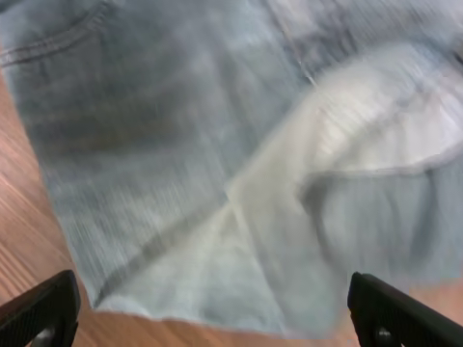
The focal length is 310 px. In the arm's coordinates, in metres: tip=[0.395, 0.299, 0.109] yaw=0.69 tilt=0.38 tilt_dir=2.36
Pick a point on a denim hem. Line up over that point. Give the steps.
Denim hem: pixel (204, 241)
Where the gripper would land: (228, 216)
Error right in the picture: about -0.015 m
Error up in the picture: about -0.018 m
Picture right, in the arm's axes = (cos(yaw), sin(yaw)) = (cos(0.69), sin(0.69)) = (0.771, 0.637)
Picture up, in the arm's axes = (-sin(yaw), cos(yaw)) = (-0.637, 0.771)
Move = error right * picture right + error up * picture up = -0.015 * (0.771, 0.637) + (-0.018) * (-0.637, 0.771) = (0.000, -0.023) m
Goal = tip + move = (0.395, 0.299) + (0.000, -0.023) = (0.395, 0.276) m
Length of the move = sqrt(0.000^2 + (-0.023)^2) = 0.023 m
Lined up before the move (within 0.02 m)? 0.023 >= 0.02, so no
